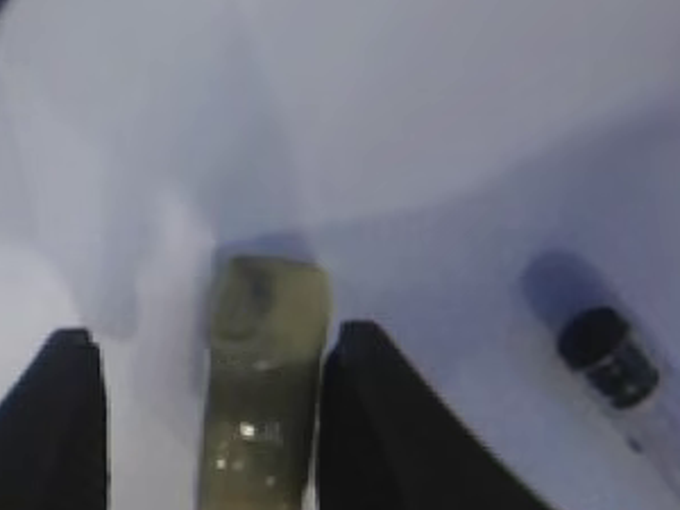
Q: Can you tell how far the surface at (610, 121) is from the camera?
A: around 12.4 centimetres
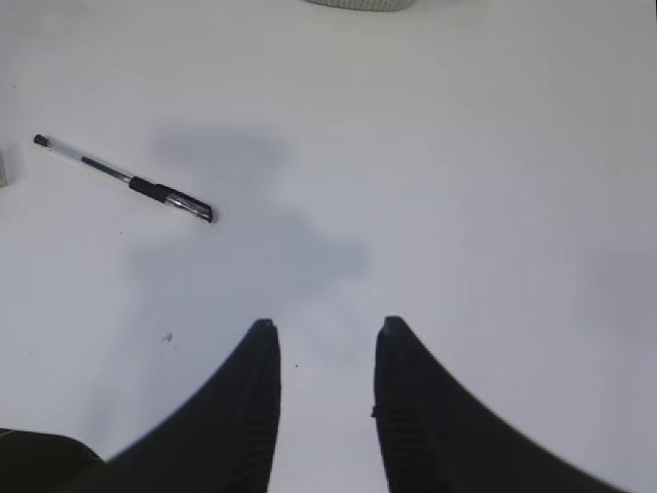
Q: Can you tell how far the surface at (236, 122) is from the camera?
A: around 41.4 centimetres
